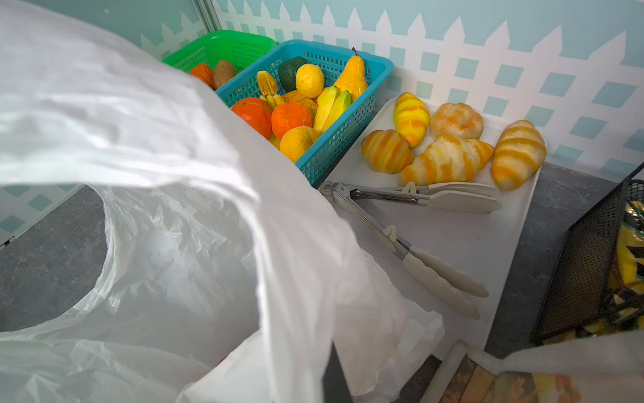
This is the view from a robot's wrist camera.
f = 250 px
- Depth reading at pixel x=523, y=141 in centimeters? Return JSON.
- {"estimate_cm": 38.0}
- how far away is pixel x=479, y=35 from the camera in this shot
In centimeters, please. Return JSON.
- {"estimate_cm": 38.2}
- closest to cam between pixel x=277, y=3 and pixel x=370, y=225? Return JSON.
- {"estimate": "pixel x=370, y=225"}
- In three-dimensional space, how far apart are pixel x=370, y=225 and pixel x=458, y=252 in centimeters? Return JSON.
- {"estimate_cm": 11.8}
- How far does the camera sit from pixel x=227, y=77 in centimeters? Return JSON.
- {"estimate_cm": 59.7}
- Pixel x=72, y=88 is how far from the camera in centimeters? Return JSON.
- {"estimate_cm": 4.6}
